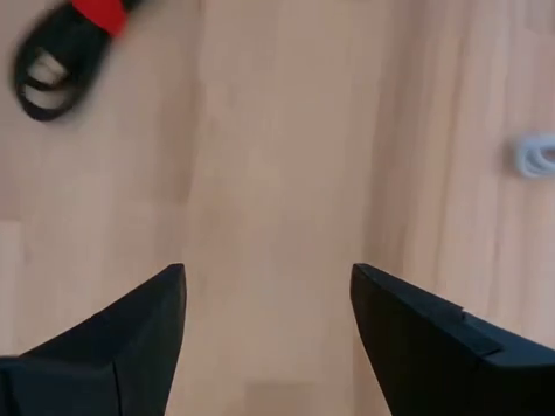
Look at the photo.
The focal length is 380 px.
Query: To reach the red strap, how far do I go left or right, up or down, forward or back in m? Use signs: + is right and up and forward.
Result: (-0.078, 0.083, 0.127)
